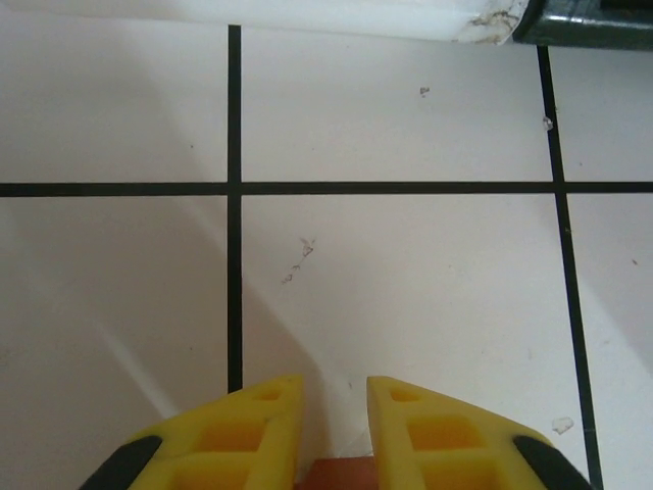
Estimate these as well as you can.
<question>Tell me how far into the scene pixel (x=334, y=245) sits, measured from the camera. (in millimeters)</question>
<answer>The camera is 115 mm from pixel (x=334, y=245).</answer>
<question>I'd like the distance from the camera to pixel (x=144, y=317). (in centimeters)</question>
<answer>It's about 10.7 cm away.</answer>
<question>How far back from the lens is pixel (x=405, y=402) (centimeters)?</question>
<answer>Its depth is about 7.6 cm.</answer>
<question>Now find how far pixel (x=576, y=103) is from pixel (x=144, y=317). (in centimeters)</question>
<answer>Around 14.8 cm, point to point.</answer>
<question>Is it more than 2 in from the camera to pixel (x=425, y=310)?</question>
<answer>Yes</answer>
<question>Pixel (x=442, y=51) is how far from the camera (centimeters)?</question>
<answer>Somewhere near 12.8 cm.</answer>
